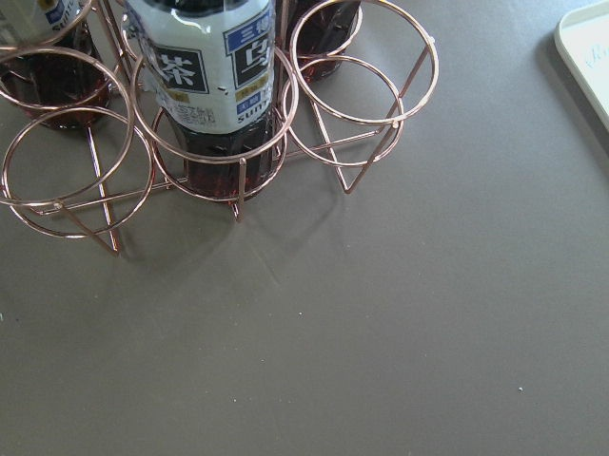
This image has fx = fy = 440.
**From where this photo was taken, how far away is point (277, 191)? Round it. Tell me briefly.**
35 cm.

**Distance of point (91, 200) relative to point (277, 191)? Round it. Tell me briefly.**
approx 14 cm

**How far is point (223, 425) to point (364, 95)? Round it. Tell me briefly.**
Around 28 cm, point to point.

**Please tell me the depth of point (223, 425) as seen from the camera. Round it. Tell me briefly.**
Point (223, 425) sits about 30 cm away.

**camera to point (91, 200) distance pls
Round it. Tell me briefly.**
I'd say 32 cm.

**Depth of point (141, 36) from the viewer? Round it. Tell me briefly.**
It's roughly 19 cm from the lens.

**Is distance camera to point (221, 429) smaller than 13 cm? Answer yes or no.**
No

